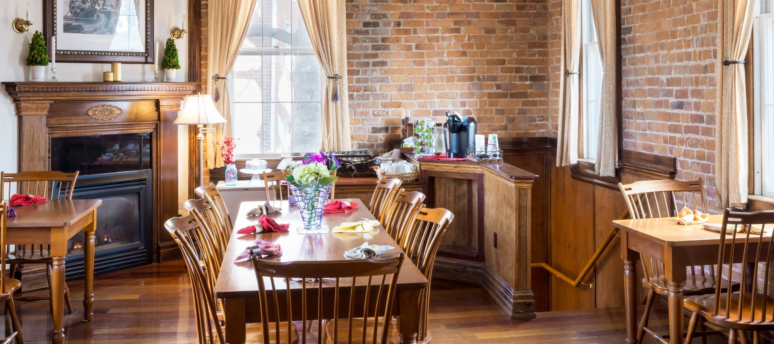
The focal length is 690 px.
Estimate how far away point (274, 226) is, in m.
3.725
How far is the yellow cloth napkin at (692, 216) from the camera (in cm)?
376.8
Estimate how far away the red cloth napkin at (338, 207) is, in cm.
437.9
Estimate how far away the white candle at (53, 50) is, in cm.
550.4
